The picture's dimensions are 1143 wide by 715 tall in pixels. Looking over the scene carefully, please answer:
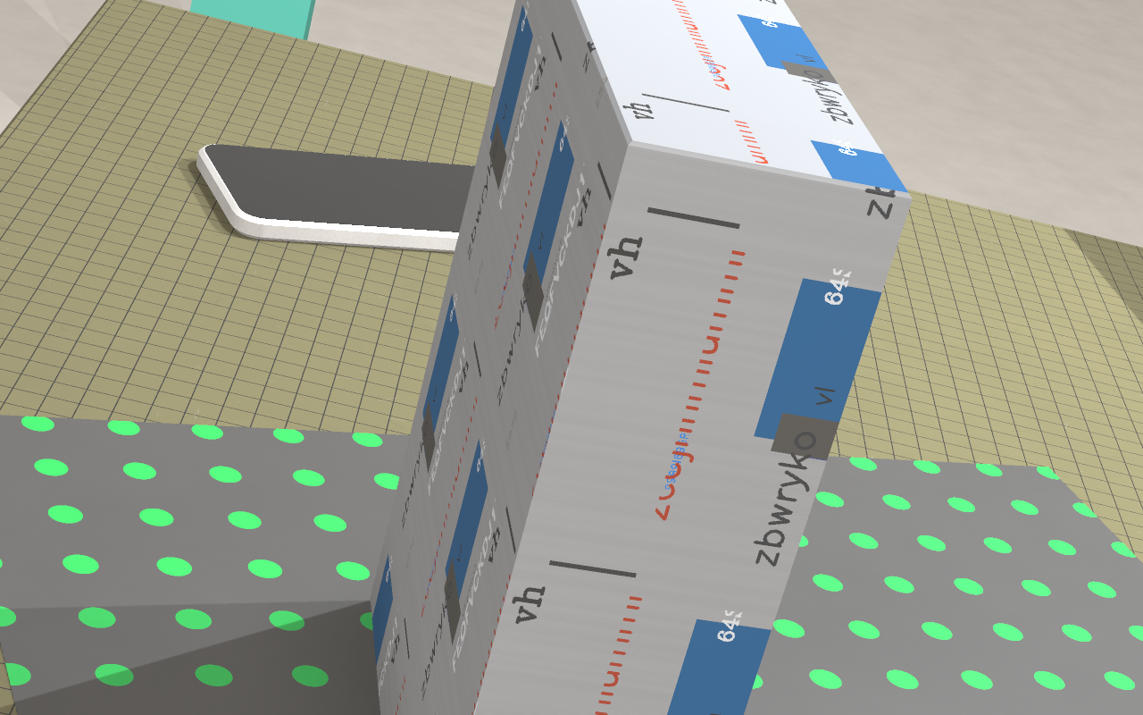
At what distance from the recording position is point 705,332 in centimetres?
45.5

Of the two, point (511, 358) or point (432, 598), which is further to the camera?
point (432, 598)

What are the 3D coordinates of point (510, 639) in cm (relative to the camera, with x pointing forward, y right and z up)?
(48.0, -1.2, -5.7)

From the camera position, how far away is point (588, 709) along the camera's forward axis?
1.608ft

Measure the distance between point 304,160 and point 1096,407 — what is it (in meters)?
0.32

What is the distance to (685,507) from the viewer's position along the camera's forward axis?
1.547ft

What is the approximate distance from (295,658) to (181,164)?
1.079ft

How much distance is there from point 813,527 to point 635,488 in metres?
0.30

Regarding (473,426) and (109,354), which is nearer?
(473,426)

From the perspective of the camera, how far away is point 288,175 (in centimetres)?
89.3

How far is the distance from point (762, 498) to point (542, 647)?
54mm

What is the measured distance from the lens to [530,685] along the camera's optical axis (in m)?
0.49

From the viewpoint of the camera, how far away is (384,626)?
2.029ft

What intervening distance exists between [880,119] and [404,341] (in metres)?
2.55

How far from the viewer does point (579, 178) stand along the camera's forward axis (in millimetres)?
473

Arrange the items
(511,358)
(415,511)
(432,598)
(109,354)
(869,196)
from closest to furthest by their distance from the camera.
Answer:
(869,196) < (511,358) < (432,598) < (415,511) < (109,354)

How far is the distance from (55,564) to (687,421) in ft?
0.77

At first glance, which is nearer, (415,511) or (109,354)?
(415,511)

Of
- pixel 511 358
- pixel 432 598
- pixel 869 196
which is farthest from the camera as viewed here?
pixel 432 598

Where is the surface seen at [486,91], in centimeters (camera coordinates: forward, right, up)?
(106.2, -3.8, 11.9)

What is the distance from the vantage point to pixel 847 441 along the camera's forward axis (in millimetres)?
822

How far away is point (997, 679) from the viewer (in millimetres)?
696

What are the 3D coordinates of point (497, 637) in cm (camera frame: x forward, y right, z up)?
(48.0, -1.5, -5.6)
